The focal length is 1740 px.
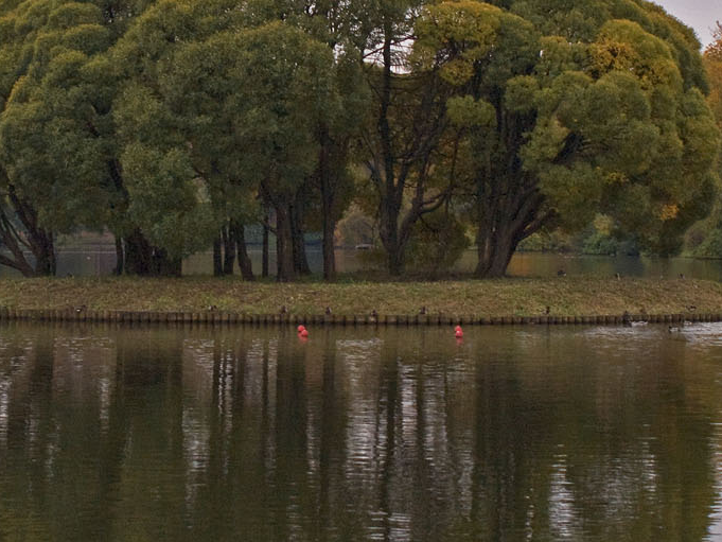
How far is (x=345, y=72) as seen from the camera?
5708 cm

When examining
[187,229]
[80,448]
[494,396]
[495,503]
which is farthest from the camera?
[187,229]

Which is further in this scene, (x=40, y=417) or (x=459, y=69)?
(x=459, y=69)

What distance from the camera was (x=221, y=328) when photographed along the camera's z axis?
5481 centimetres

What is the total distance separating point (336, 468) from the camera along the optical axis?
2571 centimetres

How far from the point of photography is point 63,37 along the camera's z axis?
57481mm

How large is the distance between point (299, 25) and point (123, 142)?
6763 millimetres

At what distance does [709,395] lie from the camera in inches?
1413

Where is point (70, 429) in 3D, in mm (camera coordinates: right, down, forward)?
(-4916, 2662, 29674)

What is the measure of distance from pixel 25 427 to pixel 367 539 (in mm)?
11057

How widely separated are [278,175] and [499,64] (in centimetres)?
858

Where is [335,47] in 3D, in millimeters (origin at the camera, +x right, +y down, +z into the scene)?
(-838, -7396, 57371)

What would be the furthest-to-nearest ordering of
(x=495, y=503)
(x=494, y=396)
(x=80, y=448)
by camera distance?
1. (x=494, y=396)
2. (x=80, y=448)
3. (x=495, y=503)

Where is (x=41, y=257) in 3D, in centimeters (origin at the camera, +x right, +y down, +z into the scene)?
(-1216, -52, 6632)

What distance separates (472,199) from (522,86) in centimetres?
1103

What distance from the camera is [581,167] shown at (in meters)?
58.7

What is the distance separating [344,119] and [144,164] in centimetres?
682

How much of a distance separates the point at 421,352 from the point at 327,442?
692 inches

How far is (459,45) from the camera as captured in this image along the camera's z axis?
58.6 m

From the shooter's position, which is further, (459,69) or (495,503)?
(459,69)

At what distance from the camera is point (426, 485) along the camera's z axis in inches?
955

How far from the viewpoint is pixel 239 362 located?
43.1 meters

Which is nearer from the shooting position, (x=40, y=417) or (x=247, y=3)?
(x=40, y=417)
